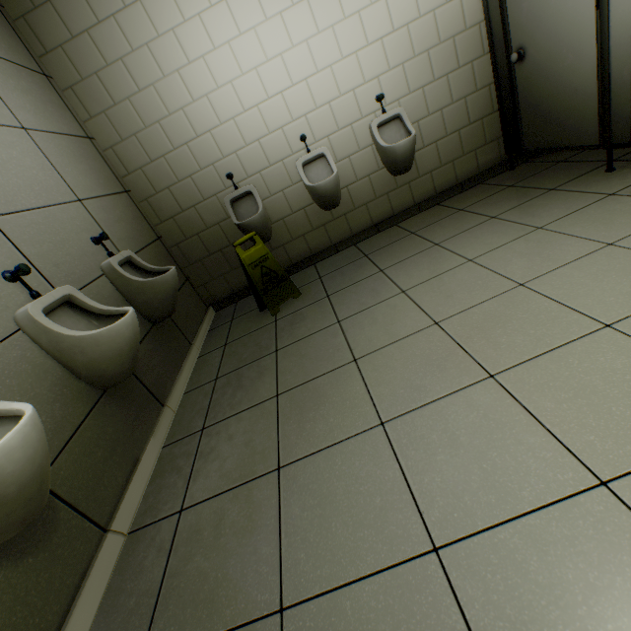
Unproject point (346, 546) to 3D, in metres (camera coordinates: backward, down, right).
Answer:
(-1.02, 0.75, 0.10)

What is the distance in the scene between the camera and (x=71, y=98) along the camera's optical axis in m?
2.73

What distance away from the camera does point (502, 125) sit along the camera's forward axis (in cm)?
317

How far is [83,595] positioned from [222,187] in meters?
3.06

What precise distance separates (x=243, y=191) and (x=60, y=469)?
2615 mm

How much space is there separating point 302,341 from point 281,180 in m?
1.84

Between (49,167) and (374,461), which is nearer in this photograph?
(374,461)

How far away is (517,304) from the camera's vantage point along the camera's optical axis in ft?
5.32

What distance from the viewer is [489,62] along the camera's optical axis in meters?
2.99

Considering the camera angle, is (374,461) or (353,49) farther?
(353,49)

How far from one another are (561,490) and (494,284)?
47.5 inches

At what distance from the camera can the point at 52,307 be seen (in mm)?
1562

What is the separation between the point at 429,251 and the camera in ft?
8.45

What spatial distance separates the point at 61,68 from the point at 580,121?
419 centimetres

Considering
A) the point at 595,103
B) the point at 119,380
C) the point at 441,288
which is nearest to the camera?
the point at 119,380

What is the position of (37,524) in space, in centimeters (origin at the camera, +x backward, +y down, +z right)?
(-117, 77, -103)

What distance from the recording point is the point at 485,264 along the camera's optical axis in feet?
6.75

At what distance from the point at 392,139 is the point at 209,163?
1813 millimetres

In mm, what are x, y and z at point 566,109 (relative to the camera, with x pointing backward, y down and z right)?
(-2477, -1614, 1970)

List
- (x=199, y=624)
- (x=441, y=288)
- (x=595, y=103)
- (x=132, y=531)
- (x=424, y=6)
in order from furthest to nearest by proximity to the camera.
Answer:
(x=424, y=6) > (x=595, y=103) > (x=441, y=288) > (x=132, y=531) > (x=199, y=624)

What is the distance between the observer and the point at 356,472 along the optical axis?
1.23 m

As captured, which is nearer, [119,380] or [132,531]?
[132,531]

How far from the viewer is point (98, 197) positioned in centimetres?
250
